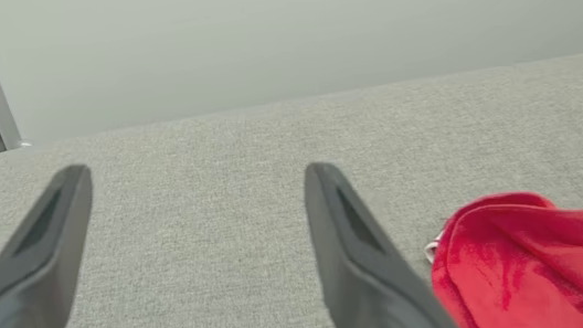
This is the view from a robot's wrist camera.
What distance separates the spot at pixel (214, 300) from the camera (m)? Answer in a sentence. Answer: The distance between the lens and the spot at pixel (214, 300) is 0.286 m.
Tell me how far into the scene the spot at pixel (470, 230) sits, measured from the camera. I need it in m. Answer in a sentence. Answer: From the viewpoint of this photo, the spot at pixel (470, 230) is 0.266 m away.
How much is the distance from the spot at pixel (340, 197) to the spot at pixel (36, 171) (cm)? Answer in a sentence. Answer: The vector from the spot at pixel (340, 197) to the spot at pixel (36, 171) has a length of 40.3 cm.
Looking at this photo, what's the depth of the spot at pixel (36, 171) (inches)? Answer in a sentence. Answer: The camera is separated from the spot at pixel (36, 171) by 17.1 in.
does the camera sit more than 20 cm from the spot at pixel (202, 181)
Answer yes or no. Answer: Yes
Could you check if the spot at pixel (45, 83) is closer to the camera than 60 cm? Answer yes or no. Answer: No
